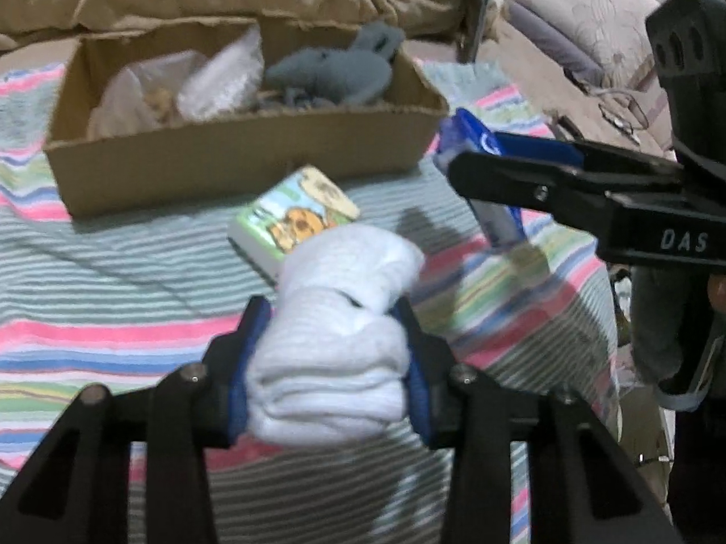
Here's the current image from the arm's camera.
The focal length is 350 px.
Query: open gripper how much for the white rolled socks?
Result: 1.6 in
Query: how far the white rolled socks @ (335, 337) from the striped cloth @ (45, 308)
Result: 6.2 in
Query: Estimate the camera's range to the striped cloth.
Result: 5.3 in
